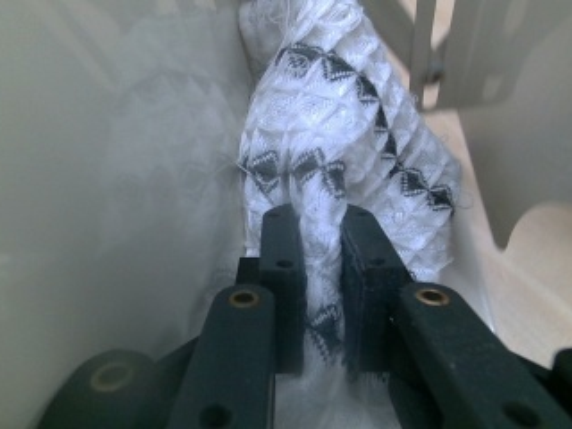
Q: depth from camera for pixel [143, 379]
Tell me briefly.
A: Close to 5.4cm.
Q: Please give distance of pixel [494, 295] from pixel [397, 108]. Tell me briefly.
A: About 10.3cm apart.
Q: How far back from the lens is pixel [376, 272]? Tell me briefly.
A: Maybe 7.5cm.
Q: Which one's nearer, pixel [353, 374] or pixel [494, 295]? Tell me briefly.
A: Pixel [353, 374], I think.
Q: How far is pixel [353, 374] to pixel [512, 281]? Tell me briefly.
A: ~12.0cm
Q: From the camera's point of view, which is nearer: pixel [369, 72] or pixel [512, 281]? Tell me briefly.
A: That would be pixel [369, 72].
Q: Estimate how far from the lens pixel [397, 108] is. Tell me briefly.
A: Maybe 11.6cm.
